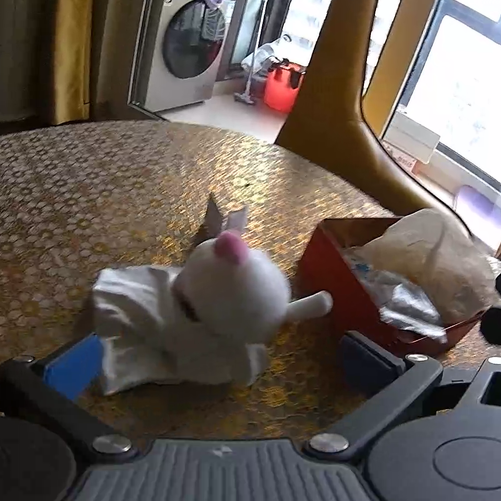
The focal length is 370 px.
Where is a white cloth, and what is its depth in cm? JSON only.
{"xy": [149, 337], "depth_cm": 29.3}
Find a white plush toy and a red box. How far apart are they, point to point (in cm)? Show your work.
White plush toy: pixel (198, 322), depth ~ 29.4 cm
Red box: pixel (324, 268), depth ~ 38.3 cm
Offset in the image plane ~ 13.3 cm
Depth offset = 38.3 - 29.4 = 8.9 cm
Distance = sqrt(offset in the image plane**2 + depth offset**2) = sqrt(13.3**2 + 8.9**2) = 16.0 cm
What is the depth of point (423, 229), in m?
0.369
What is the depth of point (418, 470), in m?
0.044
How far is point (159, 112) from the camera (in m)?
1.831
